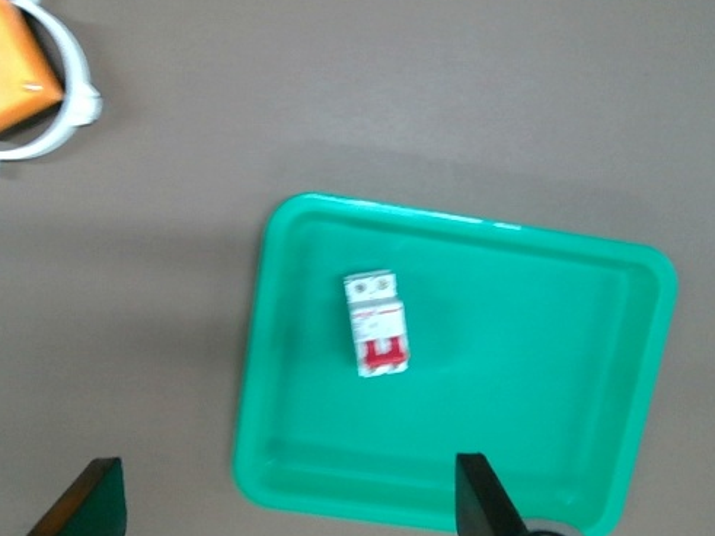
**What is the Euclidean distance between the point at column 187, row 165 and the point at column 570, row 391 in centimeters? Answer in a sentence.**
My estimate is 37.6 cm.

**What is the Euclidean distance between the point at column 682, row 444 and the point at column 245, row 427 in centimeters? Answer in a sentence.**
My estimate is 38.7 cm.

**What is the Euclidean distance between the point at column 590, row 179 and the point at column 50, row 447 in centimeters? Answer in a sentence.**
My estimate is 50.8 cm.

